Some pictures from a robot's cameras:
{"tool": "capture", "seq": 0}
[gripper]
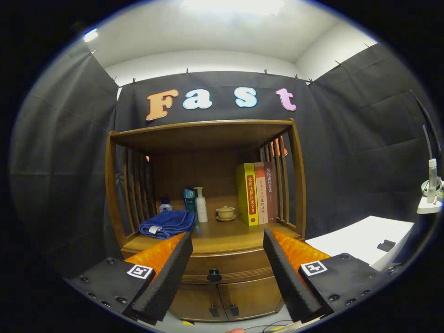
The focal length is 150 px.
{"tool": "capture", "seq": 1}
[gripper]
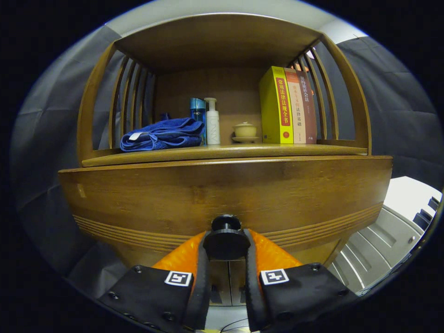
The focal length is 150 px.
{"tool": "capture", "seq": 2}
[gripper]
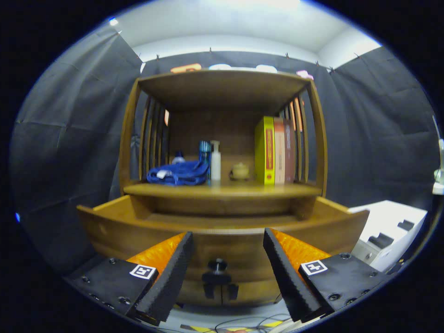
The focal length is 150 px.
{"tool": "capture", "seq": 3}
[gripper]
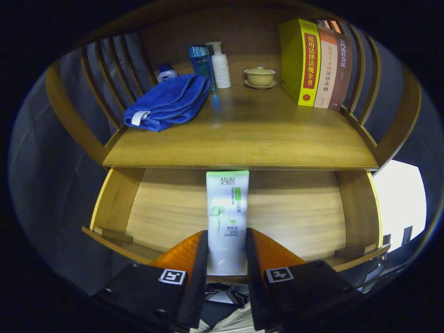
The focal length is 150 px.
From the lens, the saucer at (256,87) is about 38.3 centimeters away.
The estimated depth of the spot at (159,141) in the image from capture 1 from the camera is 30.9 centimeters.
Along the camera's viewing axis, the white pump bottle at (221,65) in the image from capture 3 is 34.8 centimeters out.
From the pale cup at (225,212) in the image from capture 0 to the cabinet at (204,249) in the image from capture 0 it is 29.8 centimeters.
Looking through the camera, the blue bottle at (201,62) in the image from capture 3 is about 32.5 centimeters away.
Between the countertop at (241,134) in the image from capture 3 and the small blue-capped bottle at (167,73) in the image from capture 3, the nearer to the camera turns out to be the countertop.
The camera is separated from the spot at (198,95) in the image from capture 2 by 57.0 centimeters.
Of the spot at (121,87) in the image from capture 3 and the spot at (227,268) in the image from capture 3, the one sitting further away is the spot at (121,87) in the image from capture 3.
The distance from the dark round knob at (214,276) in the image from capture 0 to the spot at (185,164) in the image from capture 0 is 61.4 centimeters.
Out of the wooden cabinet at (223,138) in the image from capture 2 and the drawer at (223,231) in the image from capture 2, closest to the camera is the drawer.
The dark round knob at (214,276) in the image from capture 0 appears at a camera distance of 32.0 centimeters.
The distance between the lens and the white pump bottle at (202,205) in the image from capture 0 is 70.5 centimeters.
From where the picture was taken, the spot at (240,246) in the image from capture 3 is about 11.6 centimeters away.
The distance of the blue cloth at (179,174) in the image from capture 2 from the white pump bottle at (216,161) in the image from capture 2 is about 25.5 centimeters.
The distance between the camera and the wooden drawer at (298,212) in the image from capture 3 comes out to 27.9 centimeters.
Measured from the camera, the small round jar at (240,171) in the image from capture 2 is 66.5 centimeters away.
